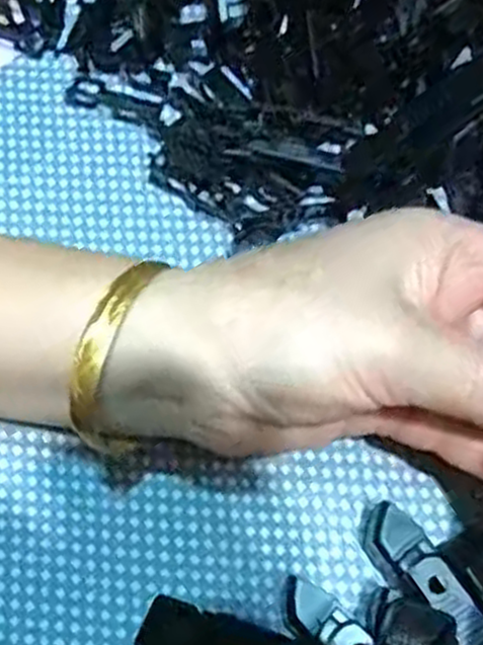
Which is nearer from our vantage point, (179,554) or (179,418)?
(179,418)

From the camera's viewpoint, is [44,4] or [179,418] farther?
[44,4]

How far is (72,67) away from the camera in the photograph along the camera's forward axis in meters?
0.329

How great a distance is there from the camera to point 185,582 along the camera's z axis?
9.55 inches

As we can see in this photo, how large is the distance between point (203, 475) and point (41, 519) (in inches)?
2.24

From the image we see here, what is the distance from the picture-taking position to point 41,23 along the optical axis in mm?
337

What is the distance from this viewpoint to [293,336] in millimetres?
186

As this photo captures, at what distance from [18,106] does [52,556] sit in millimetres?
179

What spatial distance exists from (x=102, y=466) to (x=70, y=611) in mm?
50

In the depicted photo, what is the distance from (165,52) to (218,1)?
2.7cm

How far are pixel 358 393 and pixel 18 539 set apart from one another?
0.131 metres

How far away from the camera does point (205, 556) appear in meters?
0.247

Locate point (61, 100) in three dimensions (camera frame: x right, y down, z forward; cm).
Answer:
(-7.2, -8.5, 32.2)

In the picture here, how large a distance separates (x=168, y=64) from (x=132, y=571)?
19.7 cm

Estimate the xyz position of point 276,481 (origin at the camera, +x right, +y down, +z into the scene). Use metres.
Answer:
(0.012, 0.054, 0.258)

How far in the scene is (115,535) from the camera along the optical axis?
0.818ft

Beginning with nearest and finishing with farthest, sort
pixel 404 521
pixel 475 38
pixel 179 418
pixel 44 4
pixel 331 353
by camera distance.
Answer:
pixel 331 353
pixel 179 418
pixel 404 521
pixel 475 38
pixel 44 4

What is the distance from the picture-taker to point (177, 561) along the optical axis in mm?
246

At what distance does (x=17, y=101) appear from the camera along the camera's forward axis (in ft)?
1.055

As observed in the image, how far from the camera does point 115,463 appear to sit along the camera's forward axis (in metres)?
0.259

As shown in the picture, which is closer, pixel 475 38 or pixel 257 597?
pixel 257 597

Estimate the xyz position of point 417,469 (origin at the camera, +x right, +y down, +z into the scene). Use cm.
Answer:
(6.0, 5.1, 26.4)

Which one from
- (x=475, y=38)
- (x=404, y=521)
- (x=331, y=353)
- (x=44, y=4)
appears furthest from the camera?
(x=44, y=4)
